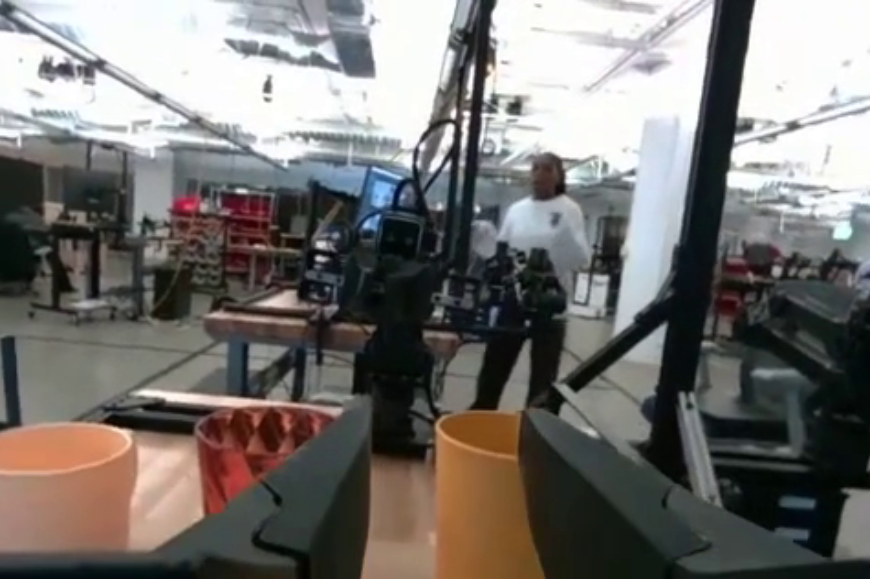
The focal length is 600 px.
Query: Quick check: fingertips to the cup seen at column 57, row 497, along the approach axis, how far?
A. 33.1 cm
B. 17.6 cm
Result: B
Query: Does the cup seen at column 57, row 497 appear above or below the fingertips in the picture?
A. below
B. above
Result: A
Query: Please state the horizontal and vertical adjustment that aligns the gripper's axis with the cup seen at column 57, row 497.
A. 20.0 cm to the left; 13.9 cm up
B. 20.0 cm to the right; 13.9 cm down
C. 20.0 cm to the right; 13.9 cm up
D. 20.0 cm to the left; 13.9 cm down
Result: D
